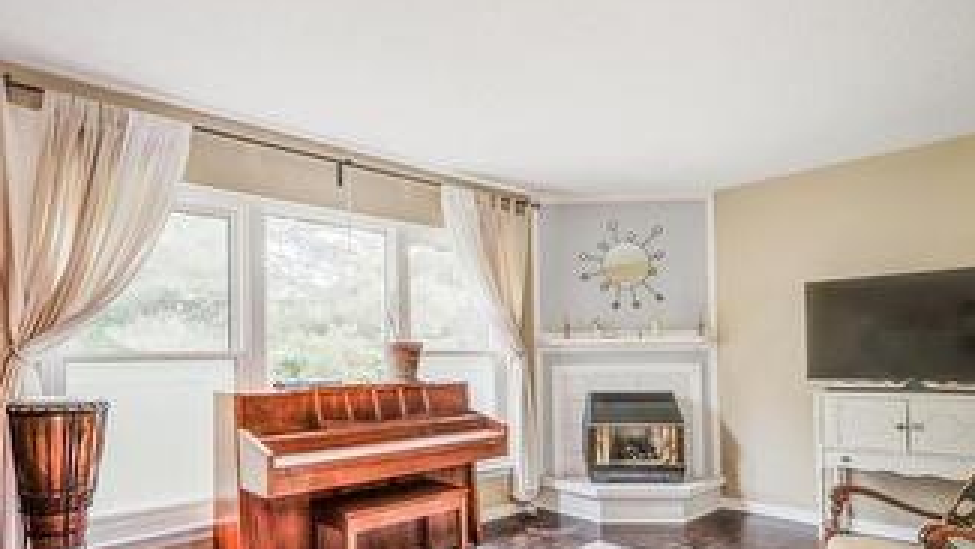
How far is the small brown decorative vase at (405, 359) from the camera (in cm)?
364.4
